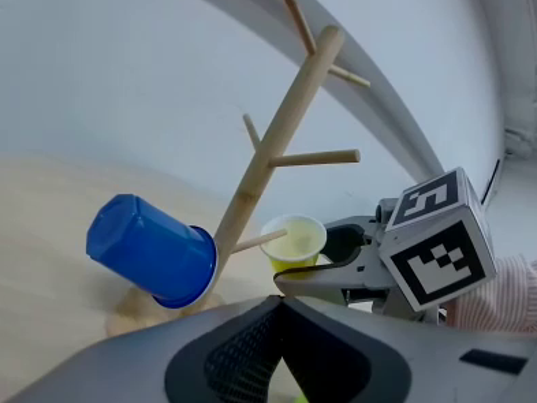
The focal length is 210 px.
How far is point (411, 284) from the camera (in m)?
0.12
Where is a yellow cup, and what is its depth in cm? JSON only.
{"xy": [299, 242], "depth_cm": 22.9}
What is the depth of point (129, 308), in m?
0.17
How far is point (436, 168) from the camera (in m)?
1.30
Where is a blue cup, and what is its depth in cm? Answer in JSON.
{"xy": [168, 257], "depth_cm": 12.2}
